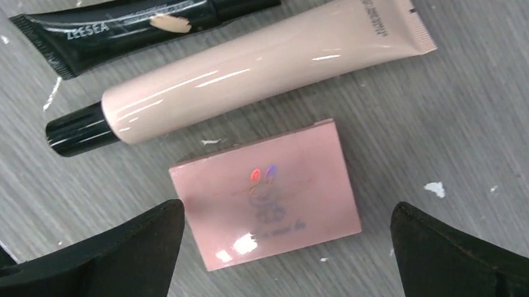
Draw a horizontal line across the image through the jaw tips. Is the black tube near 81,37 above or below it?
Above

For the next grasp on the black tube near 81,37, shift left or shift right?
Left

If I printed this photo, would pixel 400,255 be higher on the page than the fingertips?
No

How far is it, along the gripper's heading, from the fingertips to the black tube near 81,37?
Around 3.9 cm

